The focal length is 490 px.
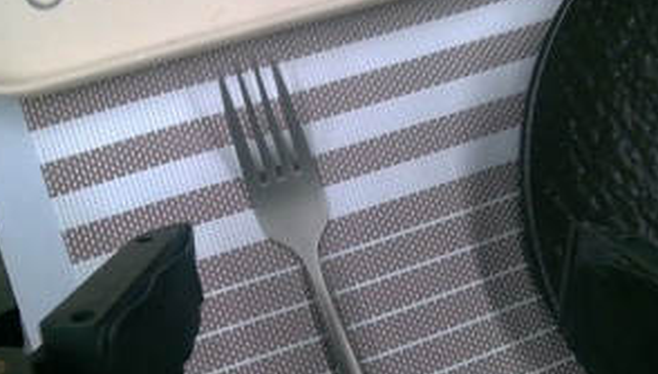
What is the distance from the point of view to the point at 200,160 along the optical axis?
0.16 m

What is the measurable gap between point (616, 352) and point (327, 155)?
0.11m

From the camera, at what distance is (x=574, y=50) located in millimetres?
161

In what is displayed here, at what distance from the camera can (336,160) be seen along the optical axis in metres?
0.17

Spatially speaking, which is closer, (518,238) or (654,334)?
(654,334)

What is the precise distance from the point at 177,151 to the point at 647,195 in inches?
6.51

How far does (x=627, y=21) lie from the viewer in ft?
0.55

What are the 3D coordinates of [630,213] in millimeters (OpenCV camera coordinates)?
(107, 10, 170)

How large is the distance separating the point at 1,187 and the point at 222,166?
0.231ft

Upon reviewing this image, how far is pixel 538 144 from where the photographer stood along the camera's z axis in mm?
156

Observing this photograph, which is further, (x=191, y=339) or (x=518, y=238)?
(x=518, y=238)

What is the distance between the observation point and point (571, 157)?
0.16 meters

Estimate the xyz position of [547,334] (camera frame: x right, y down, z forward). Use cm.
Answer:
(8.0, 5.4, 17.4)

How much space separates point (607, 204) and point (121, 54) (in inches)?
6.78

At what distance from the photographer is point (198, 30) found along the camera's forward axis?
167 millimetres

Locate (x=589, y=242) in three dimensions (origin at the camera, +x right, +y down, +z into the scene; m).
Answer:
(0.048, 0.010, 0.087)

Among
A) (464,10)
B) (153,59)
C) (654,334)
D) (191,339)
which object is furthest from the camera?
(464,10)

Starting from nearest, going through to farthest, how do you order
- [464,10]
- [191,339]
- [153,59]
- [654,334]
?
[654,334]
[191,339]
[153,59]
[464,10]

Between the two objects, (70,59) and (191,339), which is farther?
(70,59)

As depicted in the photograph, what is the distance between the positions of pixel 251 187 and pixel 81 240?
5.8 centimetres

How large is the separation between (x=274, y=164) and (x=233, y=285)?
4.3cm

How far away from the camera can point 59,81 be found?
0.498ft

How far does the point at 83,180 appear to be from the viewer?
16.0 centimetres
